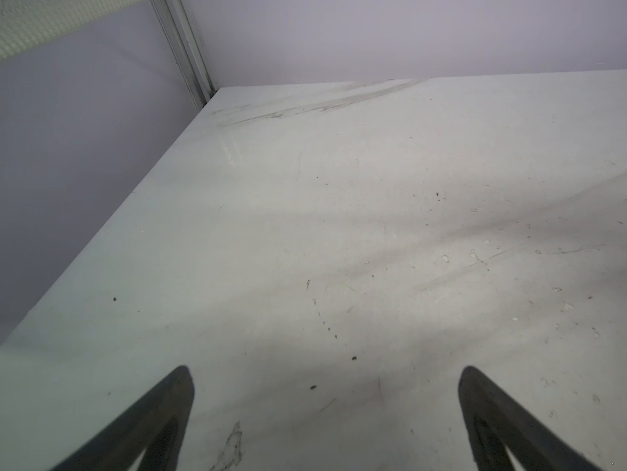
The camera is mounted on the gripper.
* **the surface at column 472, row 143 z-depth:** 25 cm.
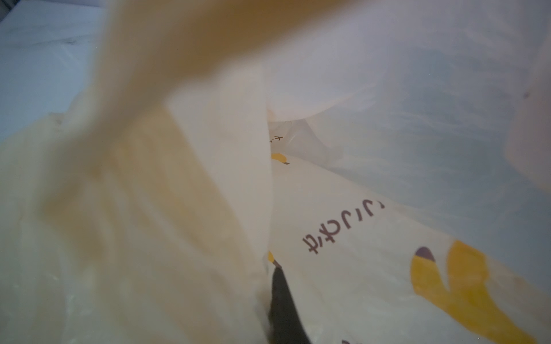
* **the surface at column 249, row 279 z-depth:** 11 cm.
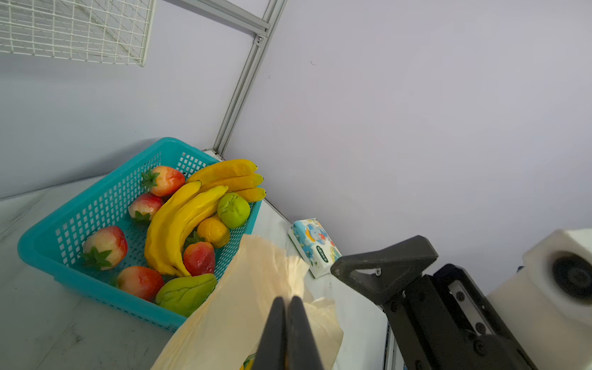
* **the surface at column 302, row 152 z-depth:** 72 cm.
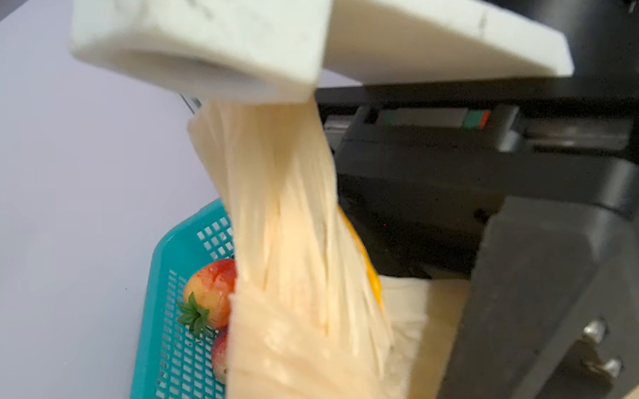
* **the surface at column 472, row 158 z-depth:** 10 cm.
